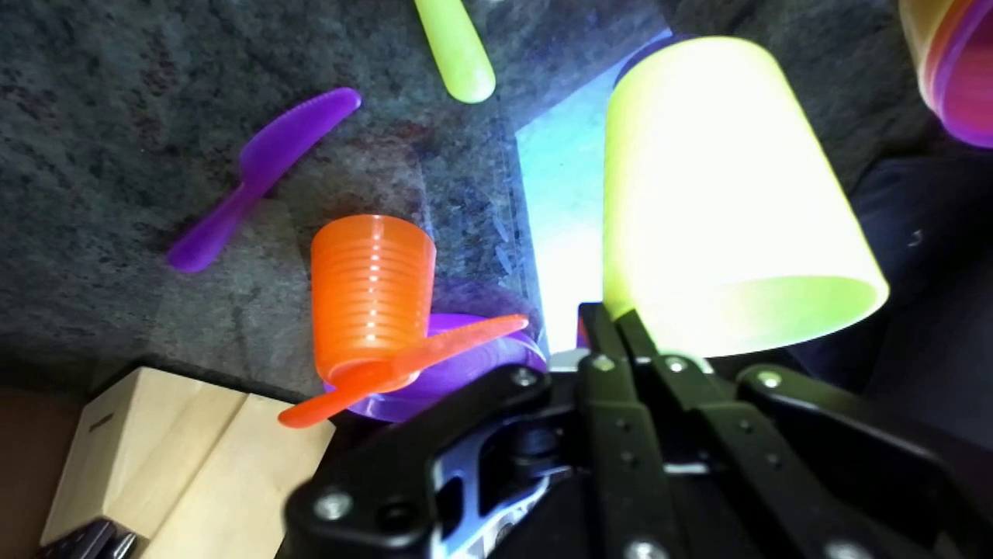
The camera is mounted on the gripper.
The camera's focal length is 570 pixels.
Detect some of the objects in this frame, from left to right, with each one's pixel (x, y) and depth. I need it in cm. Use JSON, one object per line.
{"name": "wooden knife block", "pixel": [189, 466], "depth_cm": 43.7}
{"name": "purple plastic knife", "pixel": [270, 153], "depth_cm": 28.0}
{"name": "orange plastic cup", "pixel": [372, 276], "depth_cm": 31.1}

